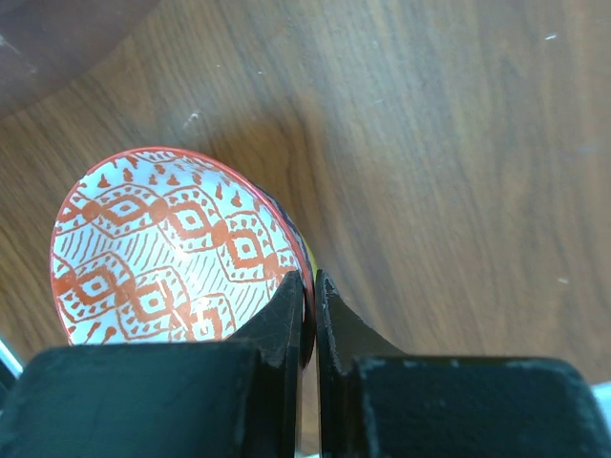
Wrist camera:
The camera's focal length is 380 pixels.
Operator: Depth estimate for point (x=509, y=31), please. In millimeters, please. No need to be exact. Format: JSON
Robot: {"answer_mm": 194}
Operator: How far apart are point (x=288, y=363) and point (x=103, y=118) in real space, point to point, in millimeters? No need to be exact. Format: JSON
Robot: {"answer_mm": 210}
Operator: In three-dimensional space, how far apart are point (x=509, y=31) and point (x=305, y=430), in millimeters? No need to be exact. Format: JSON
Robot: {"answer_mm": 306}
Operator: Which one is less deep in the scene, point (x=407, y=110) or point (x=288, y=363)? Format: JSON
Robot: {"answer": "point (x=288, y=363)"}
